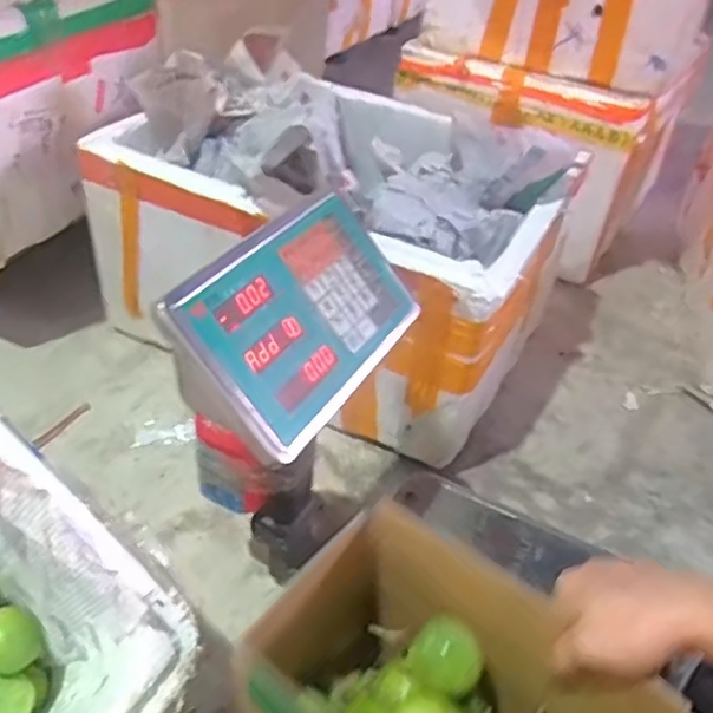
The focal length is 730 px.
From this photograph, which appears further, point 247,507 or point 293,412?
point 247,507

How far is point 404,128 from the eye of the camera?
3.783 feet

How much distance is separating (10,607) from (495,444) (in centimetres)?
68.1

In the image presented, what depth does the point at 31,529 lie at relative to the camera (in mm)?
490

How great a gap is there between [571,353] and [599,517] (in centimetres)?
33.9

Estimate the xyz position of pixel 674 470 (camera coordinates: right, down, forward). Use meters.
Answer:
(0.440, 0.158, 1.008)

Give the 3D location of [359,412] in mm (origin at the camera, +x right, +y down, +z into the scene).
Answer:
(4, 75, 971)

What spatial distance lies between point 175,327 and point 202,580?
17.09 inches

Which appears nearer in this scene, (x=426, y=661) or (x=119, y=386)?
(x=426, y=661)

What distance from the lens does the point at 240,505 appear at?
720 millimetres

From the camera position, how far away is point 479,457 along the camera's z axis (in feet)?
3.513

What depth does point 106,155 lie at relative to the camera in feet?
3.026

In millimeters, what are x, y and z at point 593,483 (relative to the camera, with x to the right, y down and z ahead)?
(319, 171, 983)

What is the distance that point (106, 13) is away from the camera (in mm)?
1032

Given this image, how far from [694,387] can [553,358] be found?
0.225 m

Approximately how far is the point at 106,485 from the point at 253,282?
18.60 inches

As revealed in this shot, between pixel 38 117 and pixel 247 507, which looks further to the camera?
pixel 38 117

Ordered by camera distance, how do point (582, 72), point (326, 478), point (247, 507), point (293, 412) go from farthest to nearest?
point (582, 72) > point (326, 478) > point (247, 507) > point (293, 412)

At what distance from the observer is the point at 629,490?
985mm

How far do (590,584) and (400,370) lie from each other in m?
0.469

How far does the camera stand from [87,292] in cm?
115.3

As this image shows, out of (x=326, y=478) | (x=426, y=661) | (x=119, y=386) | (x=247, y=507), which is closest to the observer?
(x=426, y=661)

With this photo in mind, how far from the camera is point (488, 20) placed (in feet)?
3.954
